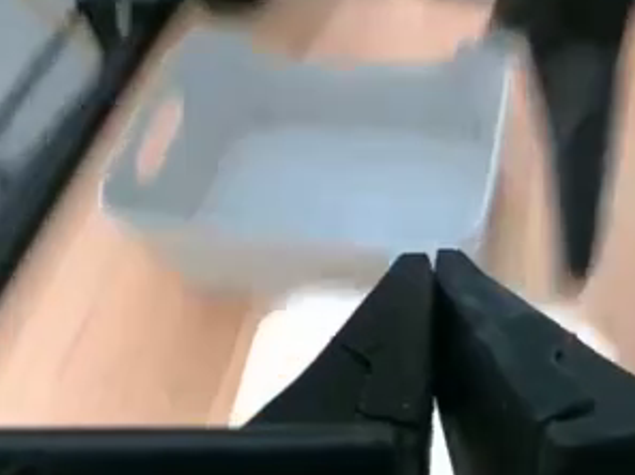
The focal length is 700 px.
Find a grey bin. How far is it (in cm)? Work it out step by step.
Pixel: (328, 172)
Endpoints: (117, 157), (497, 169)
Apparent size = sqrt((497 - 117)^2 + (169 - 157)^2) = 380 px
Actual size ≈ 20.9 cm
Distance = focal length * actual size / apparent size = 700 * 20.9 / 380 = 38.5 cm
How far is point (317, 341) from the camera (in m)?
0.285
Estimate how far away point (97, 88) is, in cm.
49.9
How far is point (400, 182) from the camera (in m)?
0.406
